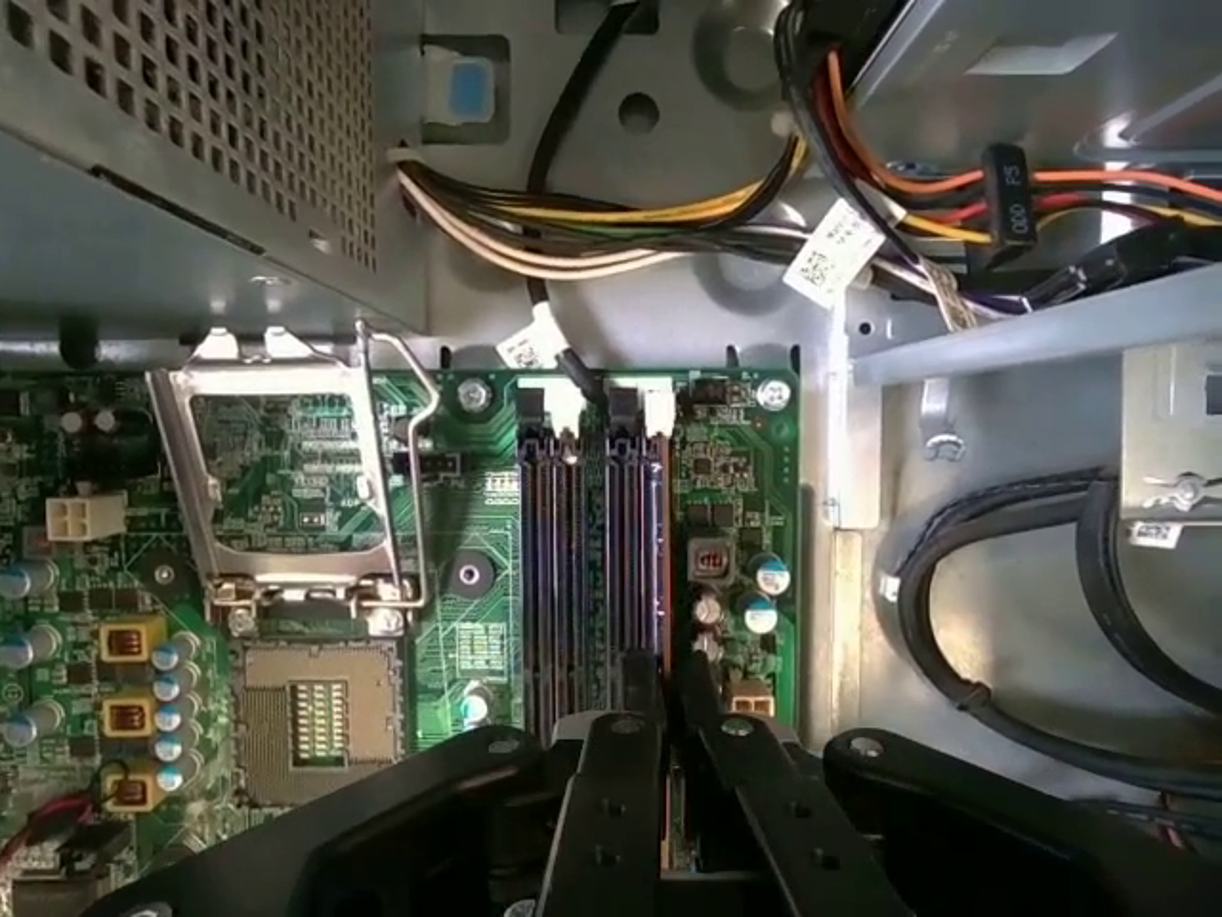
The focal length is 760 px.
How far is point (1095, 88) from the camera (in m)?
0.134
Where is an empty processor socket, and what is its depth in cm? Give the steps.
Location: (316, 717)
Edges: (241, 724), (400, 724)
Size in the image = 400 − 241 = 159 px
Actual size ≈ 3.9 cm
Distance = focal length × actual size ÷ size in the image = 760 × 3.9 ÷ 159 = 18.6 cm
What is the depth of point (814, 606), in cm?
19.6
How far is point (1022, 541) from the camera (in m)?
0.202
